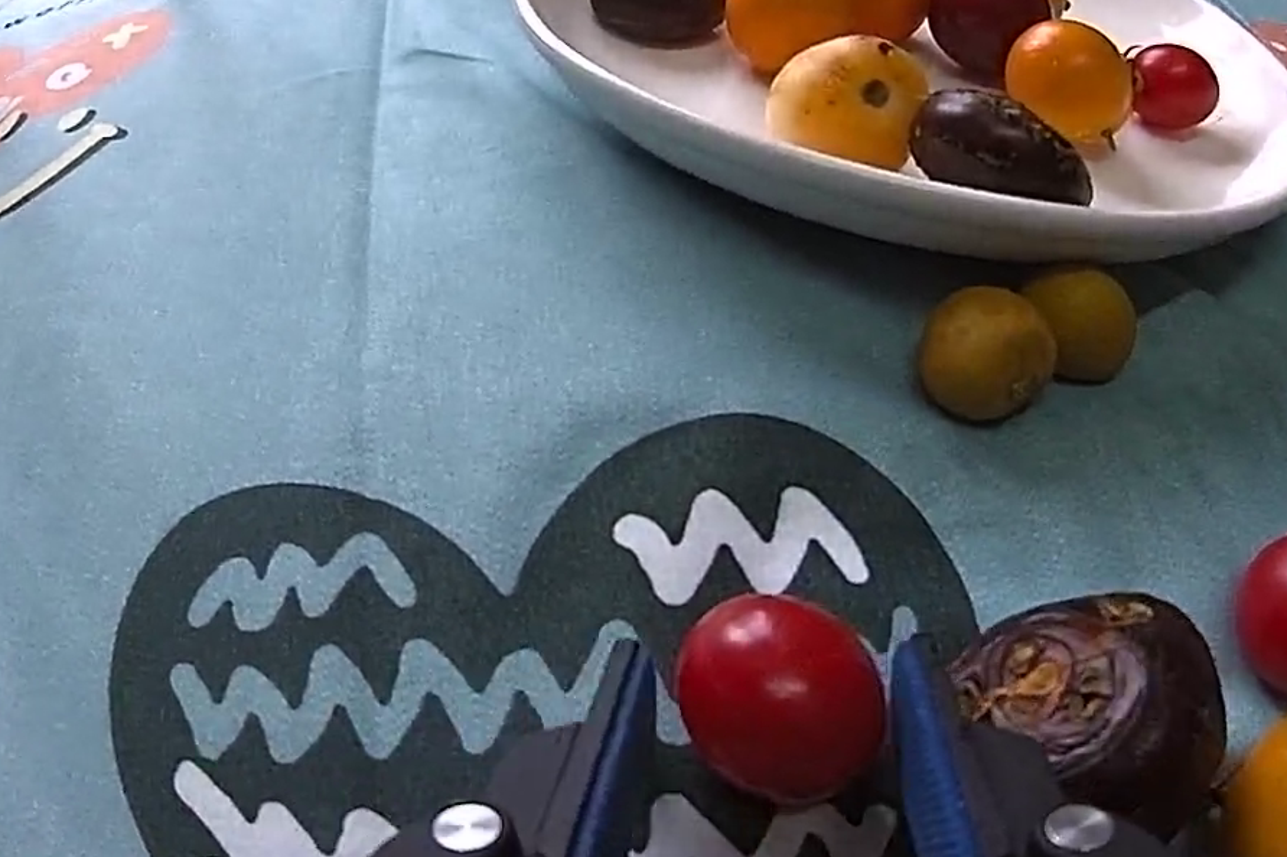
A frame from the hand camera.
- Could you work out how the light-blue cloth seen at (150, 514) must move to reach the dark wrinkled fruit seen at (1113, 683), in terms of the camera's left/right, up/down and forward/back? I need it in m.
- Right: 0.165 m / down: 0.020 m / back: 0.020 m
- Considering only the vertical axis of the image, is the red tomato seen at (775, 690) down or up from the light-blue cloth seen at (150, 514)?
- Down
- What horizontal direction, left or right, takes the light-blue cloth seen at (150, 514) to the red tomato seen at (775, 690) in this picture?
- Right
- Does the red tomato seen at (775, 690) have a width smaller than 0.05 m?
- Yes
